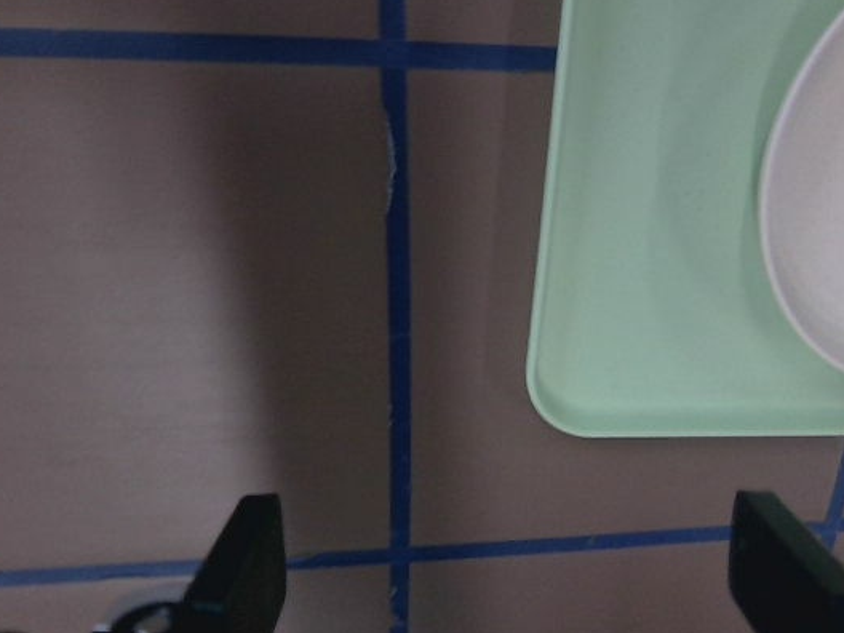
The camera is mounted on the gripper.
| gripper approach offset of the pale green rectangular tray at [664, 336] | 19.8 cm. |
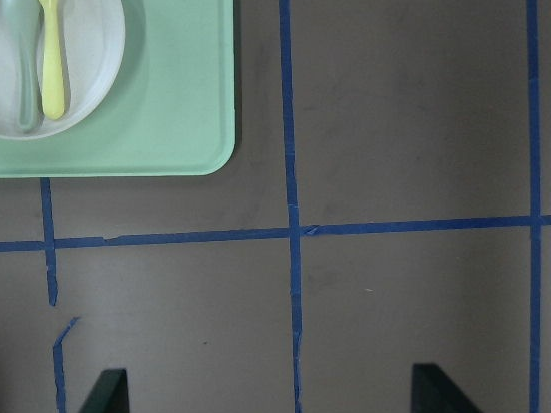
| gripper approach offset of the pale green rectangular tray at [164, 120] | 30.5 cm. |
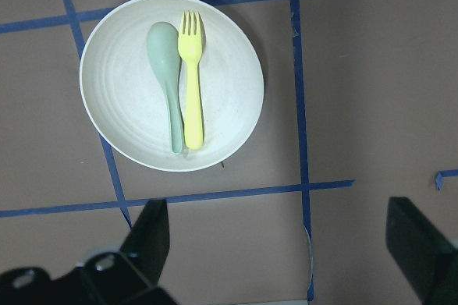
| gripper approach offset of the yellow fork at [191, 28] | 24.6 cm. |
